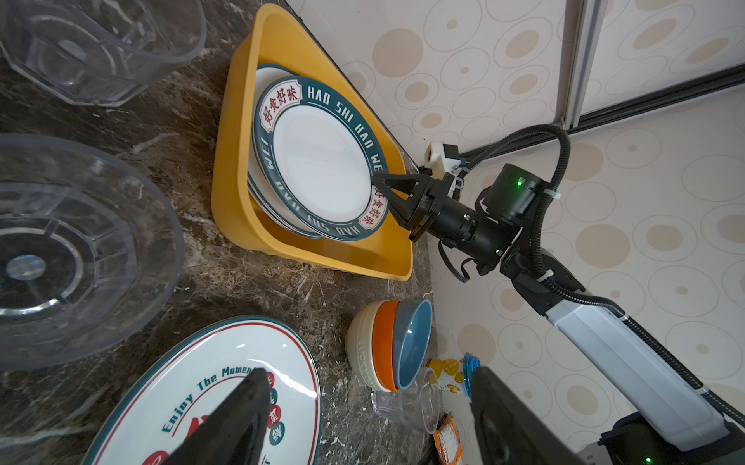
Input: Relative to the point where the closed fingertips meet, find the position of the marble along the camera axes x right, y down, z forward. Give the answer in inches.
Output: (-4.7, 0.2, 7.0)
